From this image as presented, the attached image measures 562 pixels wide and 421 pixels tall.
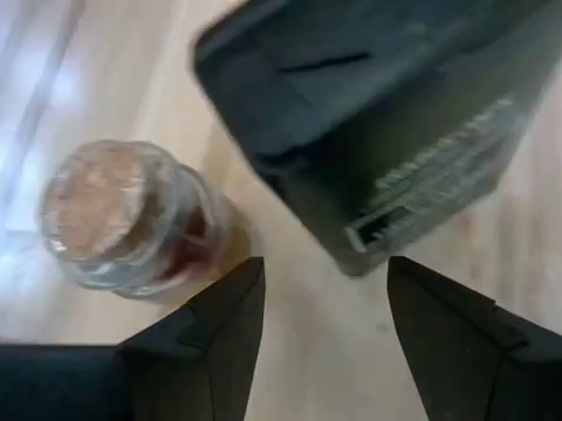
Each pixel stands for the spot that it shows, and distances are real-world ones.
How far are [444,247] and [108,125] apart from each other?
6.34 inches

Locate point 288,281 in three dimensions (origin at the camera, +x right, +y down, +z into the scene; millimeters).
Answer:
(3, 24, 129)

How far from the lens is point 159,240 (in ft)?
0.271

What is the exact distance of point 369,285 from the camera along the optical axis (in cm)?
12.0

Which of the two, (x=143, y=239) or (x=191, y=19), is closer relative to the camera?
(x=143, y=239)

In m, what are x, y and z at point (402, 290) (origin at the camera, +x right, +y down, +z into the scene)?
(0.031, 0.021, 0.097)

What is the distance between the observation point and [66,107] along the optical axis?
202 millimetres

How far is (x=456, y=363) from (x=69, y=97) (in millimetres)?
218

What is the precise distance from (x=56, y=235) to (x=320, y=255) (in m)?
0.078

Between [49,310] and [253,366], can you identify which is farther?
[49,310]

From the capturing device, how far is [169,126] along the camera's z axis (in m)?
0.173

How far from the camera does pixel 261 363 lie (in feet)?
0.402

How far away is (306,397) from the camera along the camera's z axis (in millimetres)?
115

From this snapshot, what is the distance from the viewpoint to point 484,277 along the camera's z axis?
4.35 inches

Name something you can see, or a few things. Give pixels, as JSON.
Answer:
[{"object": "dark grey box", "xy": [388, 105]}, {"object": "tiny clear corked jar", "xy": [124, 216]}]

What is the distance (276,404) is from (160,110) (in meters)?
0.135

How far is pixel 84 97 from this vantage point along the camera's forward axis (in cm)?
20.0

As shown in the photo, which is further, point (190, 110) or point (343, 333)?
point (190, 110)
